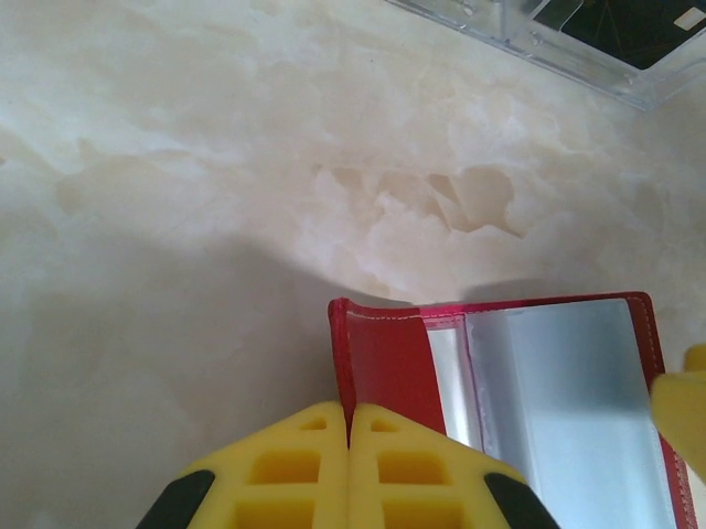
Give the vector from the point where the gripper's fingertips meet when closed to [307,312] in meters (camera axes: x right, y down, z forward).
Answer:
(-0.012, -0.021, 0.033)

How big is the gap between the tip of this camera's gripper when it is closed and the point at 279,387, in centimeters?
3.2

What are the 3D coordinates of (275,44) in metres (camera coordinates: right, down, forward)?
(-0.022, -0.071, 0.137)

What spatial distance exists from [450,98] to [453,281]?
2.78 inches

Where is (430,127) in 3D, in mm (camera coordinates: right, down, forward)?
(31, -51, 158)

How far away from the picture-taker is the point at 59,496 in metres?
0.095

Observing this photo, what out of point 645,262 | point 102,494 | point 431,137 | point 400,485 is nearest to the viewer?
point 400,485

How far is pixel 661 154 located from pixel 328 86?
0.183 metres

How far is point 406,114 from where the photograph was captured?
15.4 cm

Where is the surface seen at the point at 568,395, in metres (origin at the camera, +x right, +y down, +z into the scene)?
(0.076, 0.043, 0.146)

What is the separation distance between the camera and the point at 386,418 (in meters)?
0.082

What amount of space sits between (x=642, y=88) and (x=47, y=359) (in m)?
0.275

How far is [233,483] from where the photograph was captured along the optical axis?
61 mm

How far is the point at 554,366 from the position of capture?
5.77 inches

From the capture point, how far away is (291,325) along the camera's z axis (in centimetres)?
12.4

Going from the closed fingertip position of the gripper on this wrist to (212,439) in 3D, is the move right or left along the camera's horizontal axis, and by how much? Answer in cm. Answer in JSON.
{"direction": "left", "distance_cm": 3.5}

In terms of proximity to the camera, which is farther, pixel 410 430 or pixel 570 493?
pixel 570 493

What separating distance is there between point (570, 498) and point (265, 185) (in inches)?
5.51

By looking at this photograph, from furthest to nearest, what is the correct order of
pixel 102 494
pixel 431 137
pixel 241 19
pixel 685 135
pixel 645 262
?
pixel 685 135, pixel 645 262, pixel 431 137, pixel 241 19, pixel 102 494

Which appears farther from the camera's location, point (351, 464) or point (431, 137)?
point (431, 137)

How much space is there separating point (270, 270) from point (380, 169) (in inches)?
2.04

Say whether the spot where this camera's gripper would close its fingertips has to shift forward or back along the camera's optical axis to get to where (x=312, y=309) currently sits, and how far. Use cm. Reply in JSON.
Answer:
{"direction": "forward", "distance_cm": 3.3}

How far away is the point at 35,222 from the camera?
102 mm

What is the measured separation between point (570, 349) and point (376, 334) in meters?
0.074

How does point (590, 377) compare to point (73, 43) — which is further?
point (590, 377)

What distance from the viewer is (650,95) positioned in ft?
0.728

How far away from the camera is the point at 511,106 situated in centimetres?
17.8
